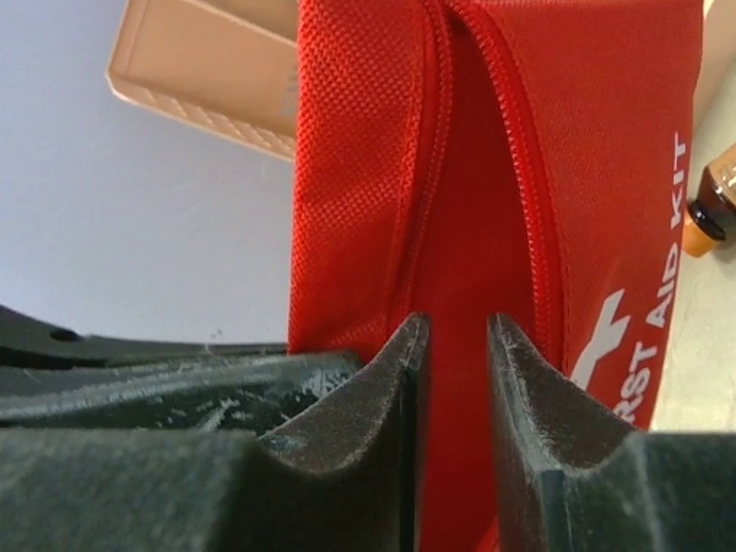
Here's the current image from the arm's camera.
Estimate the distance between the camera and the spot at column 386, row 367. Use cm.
10.9 cm
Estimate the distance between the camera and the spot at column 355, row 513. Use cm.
5.8 cm
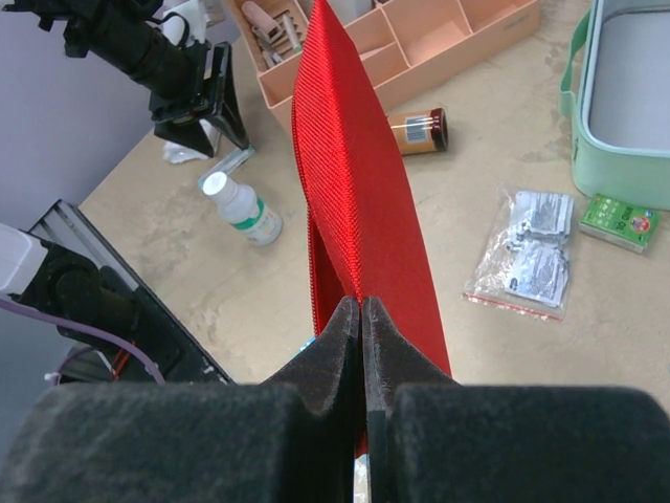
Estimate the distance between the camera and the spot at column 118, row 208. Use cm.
67.9 cm
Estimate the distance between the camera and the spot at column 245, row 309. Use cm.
51.1 cm
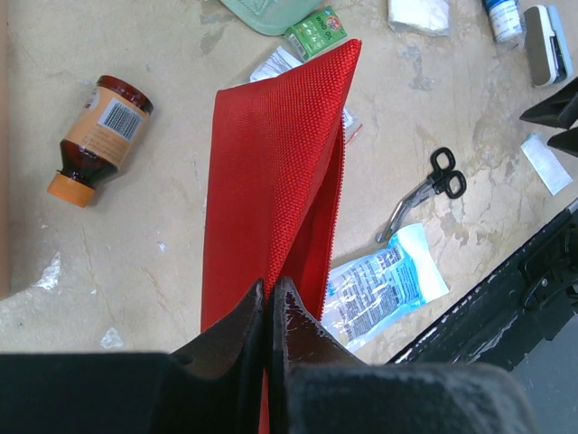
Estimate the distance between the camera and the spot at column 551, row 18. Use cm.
50.3 cm
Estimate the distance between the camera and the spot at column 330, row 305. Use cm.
37.8 cm
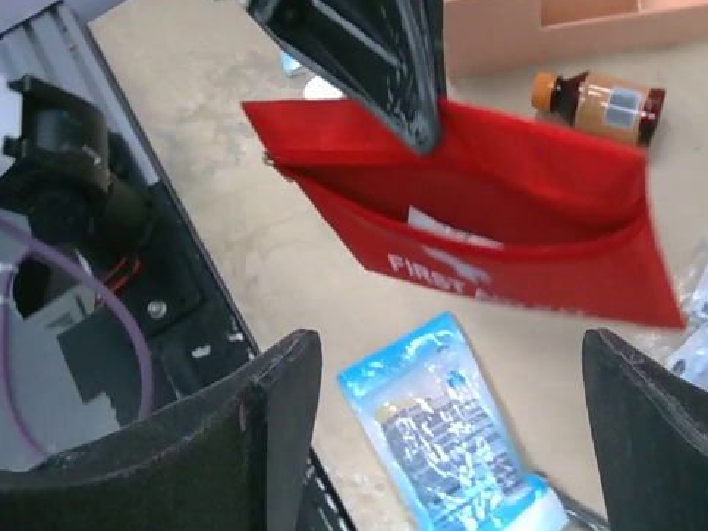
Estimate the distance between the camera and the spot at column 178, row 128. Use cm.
60.5 cm
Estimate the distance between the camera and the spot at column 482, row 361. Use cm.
44.6 cm
